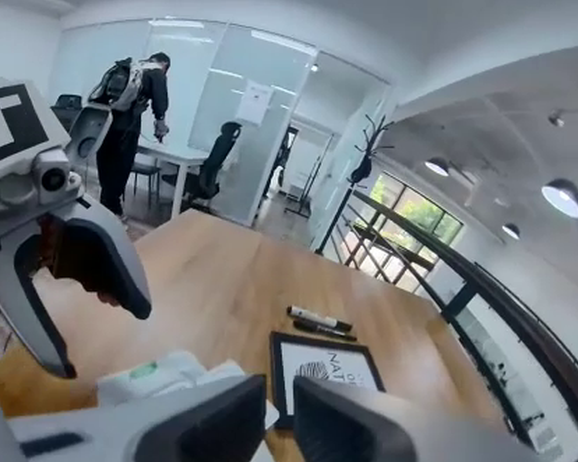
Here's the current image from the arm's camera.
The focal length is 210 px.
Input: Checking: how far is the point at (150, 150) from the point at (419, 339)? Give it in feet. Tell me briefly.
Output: Approximately 7.4 ft.
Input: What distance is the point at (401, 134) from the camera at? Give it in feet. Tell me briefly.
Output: Estimated at 15.6 ft.
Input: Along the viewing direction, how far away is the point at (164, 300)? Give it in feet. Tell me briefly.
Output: 1.0 ft or so.
